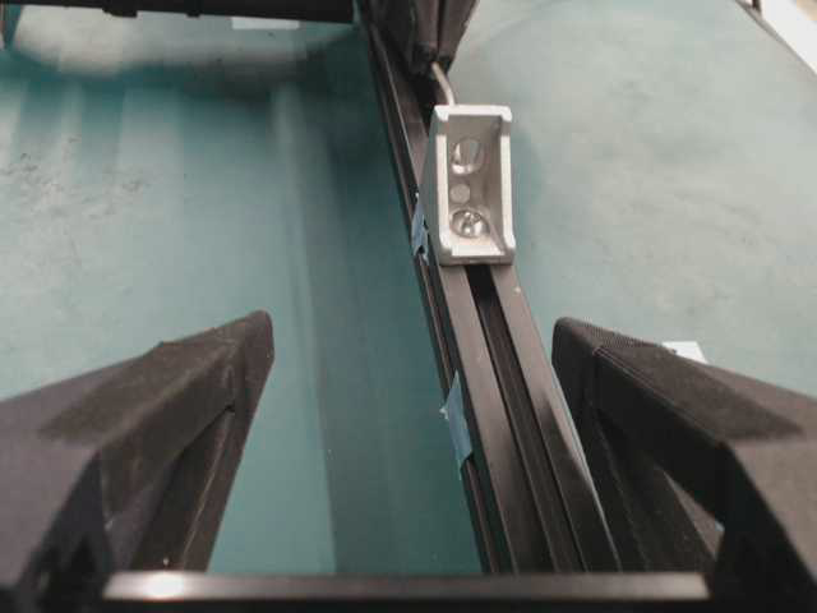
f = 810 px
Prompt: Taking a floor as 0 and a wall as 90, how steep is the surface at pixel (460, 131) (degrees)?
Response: 85°

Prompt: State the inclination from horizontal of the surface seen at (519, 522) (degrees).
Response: 3°

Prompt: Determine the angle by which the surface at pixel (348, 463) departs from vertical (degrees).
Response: 90°

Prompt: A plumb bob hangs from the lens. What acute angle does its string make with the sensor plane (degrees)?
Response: 44°

